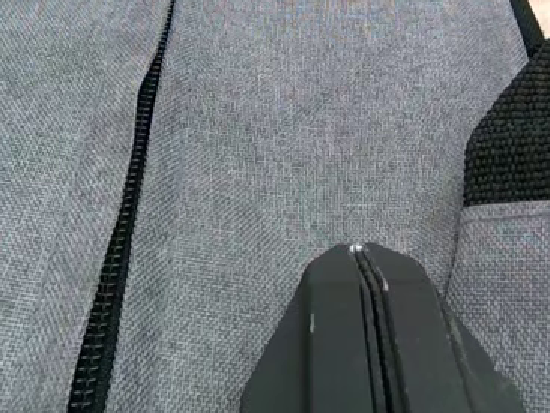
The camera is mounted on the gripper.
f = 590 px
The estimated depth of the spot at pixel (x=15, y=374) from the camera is 8.0 cm.
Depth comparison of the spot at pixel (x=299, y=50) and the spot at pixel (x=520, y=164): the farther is the spot at pixel (x=299, y=50).
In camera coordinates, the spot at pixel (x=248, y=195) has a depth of 10.7 cm.
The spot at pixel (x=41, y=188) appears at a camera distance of 9.7 cm.
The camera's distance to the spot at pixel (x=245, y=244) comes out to 10.1 cm.
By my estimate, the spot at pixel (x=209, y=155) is 11.2 cm from the camera.
